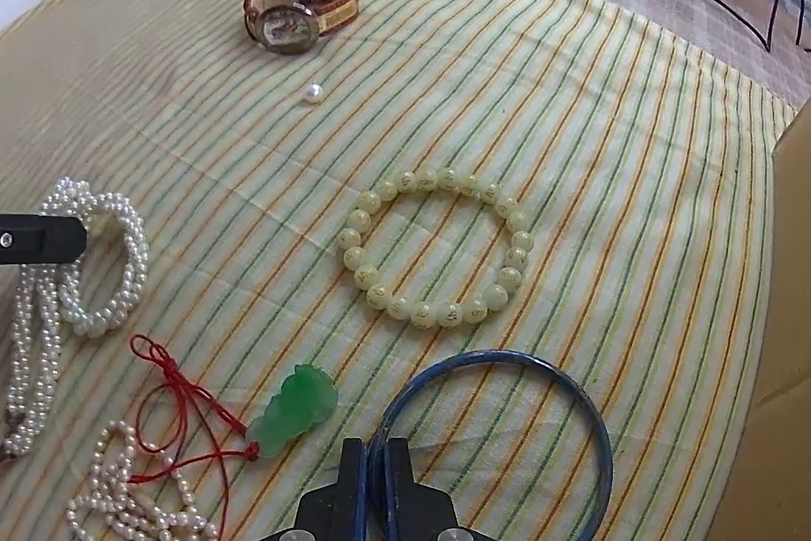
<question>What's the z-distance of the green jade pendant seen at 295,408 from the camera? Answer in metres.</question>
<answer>Estimated at 0.129m.</answer>
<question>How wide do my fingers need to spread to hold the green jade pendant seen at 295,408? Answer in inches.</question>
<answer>I'd put it at 0.6in.</answer>
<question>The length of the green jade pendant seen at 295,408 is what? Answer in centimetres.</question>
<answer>Around 3.2cm, longest side.</answer>
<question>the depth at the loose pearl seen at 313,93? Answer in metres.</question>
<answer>Maybe 0.172m.</answer>
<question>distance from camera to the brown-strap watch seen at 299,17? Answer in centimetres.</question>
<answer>Approximately 17.7cm.</answer>
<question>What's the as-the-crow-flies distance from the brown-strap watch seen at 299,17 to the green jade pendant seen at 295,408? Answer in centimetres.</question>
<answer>Roughly 18.1cm.</answer>
